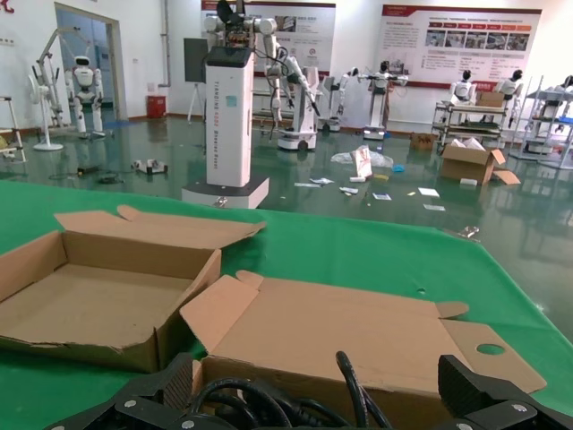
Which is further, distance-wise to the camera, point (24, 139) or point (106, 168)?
point (24, 139)

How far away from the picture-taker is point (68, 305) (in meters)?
0.423

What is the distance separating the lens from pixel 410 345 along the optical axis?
1.157 ft

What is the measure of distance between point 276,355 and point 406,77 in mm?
6753

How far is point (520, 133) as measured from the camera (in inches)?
227.64

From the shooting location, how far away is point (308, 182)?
390.7cm

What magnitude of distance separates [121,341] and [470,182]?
4775mm

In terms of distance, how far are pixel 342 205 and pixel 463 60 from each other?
4516 mm

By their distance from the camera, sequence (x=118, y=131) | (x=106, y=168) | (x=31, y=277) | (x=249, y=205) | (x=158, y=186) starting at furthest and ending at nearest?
(x=118, y=131), (x=106, y=168), (x=158, y=186), (x=249, y=205), (x=31, y=277)

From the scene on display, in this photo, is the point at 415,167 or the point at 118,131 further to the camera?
the point at 118,131

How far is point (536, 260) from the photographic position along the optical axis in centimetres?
248.5

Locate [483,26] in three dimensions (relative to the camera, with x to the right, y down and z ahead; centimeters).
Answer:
(327.4, -319.5, 581.0)

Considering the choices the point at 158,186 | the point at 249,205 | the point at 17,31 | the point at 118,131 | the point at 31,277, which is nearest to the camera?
the point at 31,277

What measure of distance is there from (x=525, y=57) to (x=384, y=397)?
287.79 inches

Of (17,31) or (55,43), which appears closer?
(17,31)

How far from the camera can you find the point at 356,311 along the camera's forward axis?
428 mm

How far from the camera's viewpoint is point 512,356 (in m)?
0.335

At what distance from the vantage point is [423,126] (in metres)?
6.440

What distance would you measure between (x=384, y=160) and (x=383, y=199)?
152.9 cm

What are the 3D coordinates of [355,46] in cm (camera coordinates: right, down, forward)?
(121.8, -309.0, 630.4)

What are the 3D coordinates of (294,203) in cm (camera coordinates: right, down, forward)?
(5.1, -12.2, 322.7)

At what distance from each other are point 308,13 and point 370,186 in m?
4.167

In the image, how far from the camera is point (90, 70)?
17.648 feet
